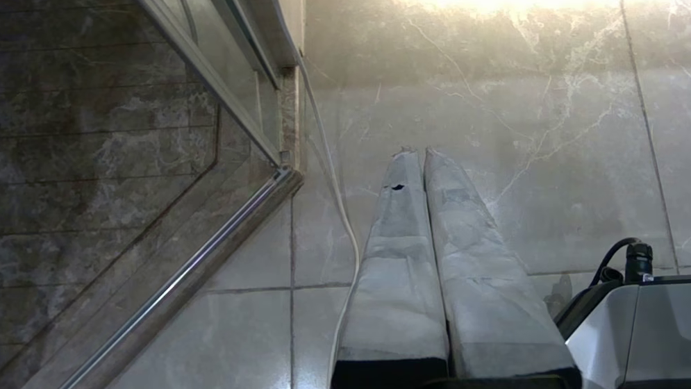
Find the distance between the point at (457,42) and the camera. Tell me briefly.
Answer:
Maybe 76.4 cm.
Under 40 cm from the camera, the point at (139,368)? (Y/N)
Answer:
N.
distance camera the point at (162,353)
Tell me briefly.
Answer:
Estimated at 67.5 cm.
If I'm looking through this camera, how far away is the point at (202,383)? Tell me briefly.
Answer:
Estimated at 66.1 cm.
